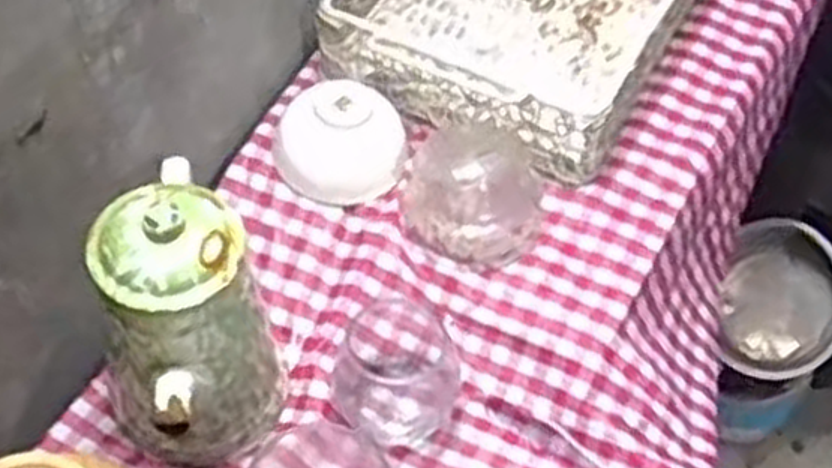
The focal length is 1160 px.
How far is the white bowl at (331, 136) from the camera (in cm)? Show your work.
Opposite edges: (273, 146), (406, 145)
True size: about 10.9 cm
Size in the image = sqrt((406 - 273)^2 + (146 - 145)^2) = 133 px
Distance from the camera = focal length * true size / size in the image = 1160 * 10.9 / 133 = 95.1 cm
